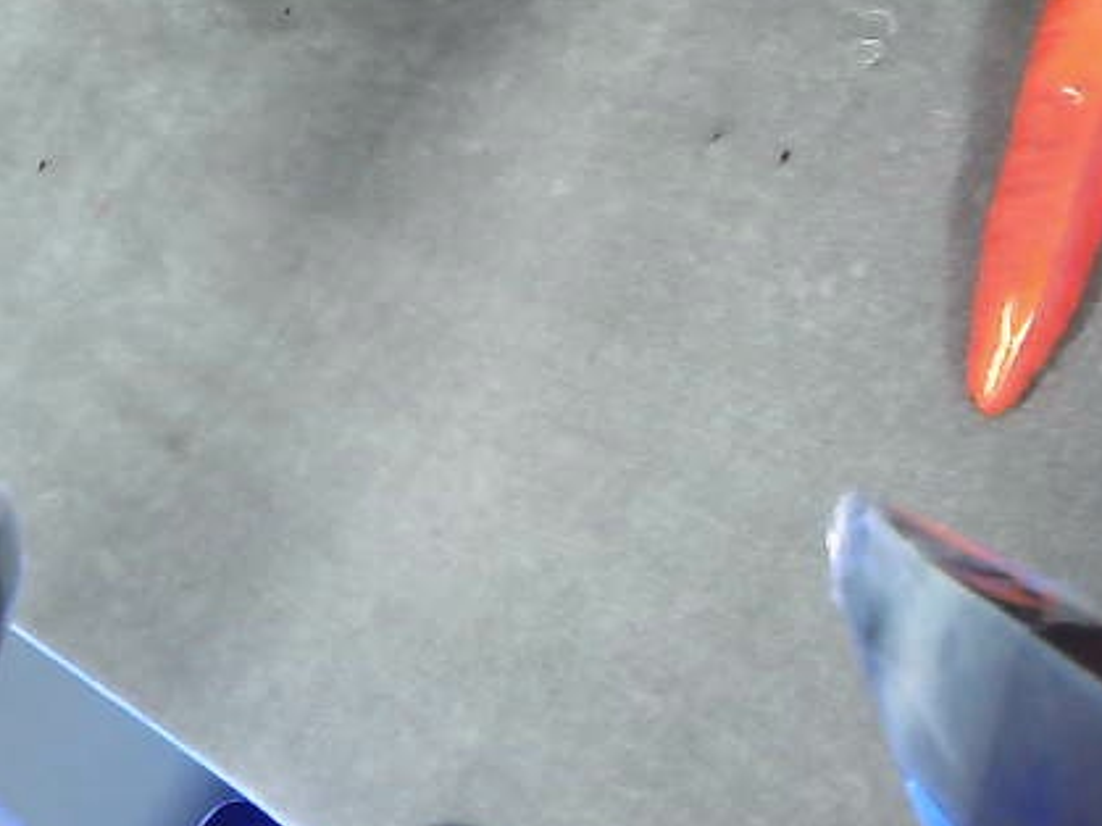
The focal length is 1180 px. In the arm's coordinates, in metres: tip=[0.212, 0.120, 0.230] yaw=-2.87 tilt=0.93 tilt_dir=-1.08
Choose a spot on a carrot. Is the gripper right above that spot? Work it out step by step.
Carrot: at (1069, 172)
Spot straight below the gripper: (662, 796)
Gap right in the image ≈ 0.128 m
Gap up in the image ≈ 0.150 m
Image right, in the arm's axes = (cos(yaw), sin(yaw)) = (cos(-2.87), sin(-2.87)) = (-0.963, -0.268)
Image up, in the arm's axes = (-sin(yaw), cos(yaw)) = (0.268, -0.963)
Move = gap right * image right + gap up * image up = 0.128 * (-0.963, -0.268) + 0.150 * (0.268, -0.963) = (-0.083, -0.179) m
Goal = tip + move = (0.212, 0.120) + (-0.083, -0.179) = (0.129, -0.059) m
Length of the move = sqrt((-0.083)^2 + (-0.179)^2) = 0.197 m
Lined up (within 0.02 m)? 0.197 >= 0.02, so no
